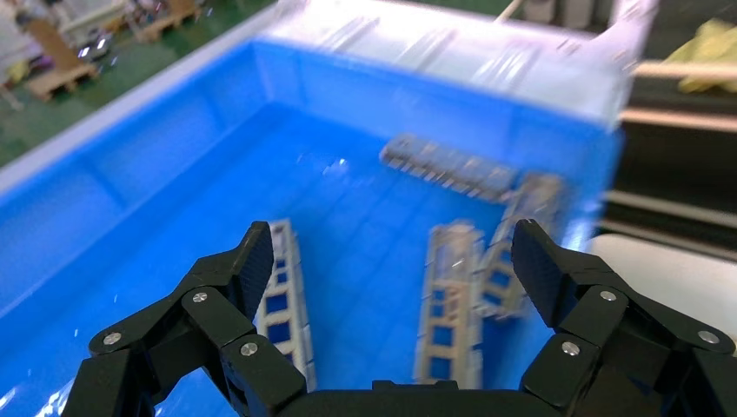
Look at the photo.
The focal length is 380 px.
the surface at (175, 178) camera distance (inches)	14.5
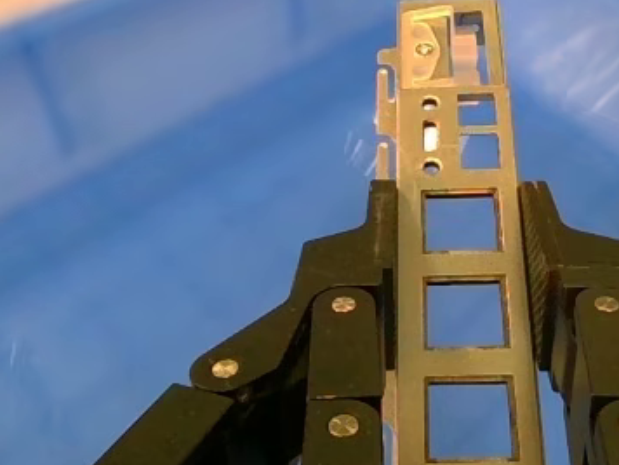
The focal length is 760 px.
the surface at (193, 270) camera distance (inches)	11.5
